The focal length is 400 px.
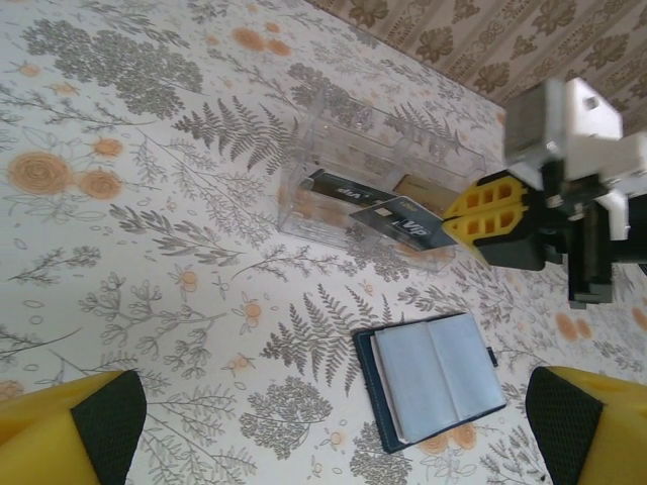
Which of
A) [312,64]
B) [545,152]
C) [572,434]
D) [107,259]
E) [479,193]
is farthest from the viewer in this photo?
[312,64]

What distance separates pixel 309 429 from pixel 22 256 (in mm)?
241

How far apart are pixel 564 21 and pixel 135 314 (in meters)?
0.784

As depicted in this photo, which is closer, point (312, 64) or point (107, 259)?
point (107, 259)

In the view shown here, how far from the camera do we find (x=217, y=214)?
355 millimetres

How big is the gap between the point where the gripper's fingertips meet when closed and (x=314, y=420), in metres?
0.241

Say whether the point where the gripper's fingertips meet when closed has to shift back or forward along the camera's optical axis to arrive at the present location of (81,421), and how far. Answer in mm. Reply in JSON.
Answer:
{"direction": "back", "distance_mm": 21}

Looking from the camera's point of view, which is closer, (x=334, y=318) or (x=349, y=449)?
(x=349, y=449)

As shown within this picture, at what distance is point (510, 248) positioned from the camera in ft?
0.779

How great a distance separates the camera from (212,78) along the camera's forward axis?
1.409ft

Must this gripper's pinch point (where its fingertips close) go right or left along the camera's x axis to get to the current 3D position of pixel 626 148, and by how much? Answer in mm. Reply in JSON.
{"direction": "right", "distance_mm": 122}

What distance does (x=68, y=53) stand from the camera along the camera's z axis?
358 millimetres

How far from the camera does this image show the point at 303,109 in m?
0.478

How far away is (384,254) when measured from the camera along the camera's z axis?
0.429 metres

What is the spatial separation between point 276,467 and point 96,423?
240mm

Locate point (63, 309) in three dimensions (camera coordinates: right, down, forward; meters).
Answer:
(-0.179, 0.045, 0.264)

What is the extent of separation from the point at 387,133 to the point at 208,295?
0.342 meters

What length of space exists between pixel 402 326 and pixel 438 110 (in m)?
0.404

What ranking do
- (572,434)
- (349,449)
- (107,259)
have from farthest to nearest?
(349,449), (107,259), (572,434)

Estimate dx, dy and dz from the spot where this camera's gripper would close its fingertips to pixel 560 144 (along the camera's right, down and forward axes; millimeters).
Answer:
(97, -76, 71)

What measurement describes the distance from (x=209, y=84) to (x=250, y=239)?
0.623 ft

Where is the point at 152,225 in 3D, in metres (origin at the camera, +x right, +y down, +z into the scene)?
(-0.143, -0.014, 0.321)

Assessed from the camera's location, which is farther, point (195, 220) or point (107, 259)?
point (195, 220)

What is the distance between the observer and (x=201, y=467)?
26.0 centimetres

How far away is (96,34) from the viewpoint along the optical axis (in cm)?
38.2

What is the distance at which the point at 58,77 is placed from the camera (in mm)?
342

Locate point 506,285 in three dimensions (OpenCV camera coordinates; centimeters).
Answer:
(23.3, 5.5, 50.8)
